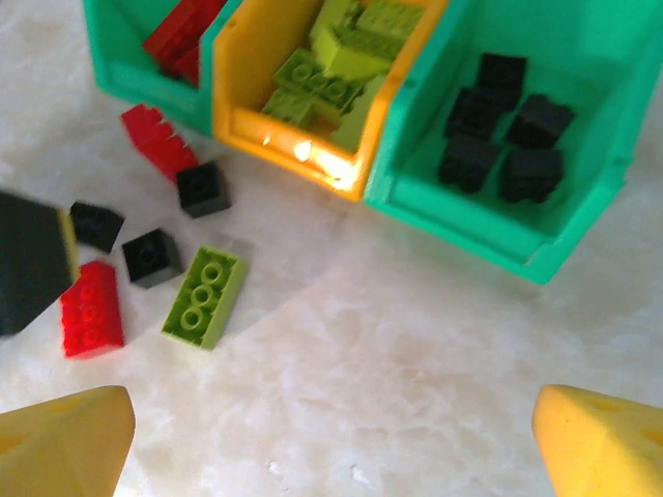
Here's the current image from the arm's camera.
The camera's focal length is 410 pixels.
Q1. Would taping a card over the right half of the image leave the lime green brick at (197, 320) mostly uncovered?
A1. Yes

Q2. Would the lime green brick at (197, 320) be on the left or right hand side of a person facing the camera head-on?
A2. Right

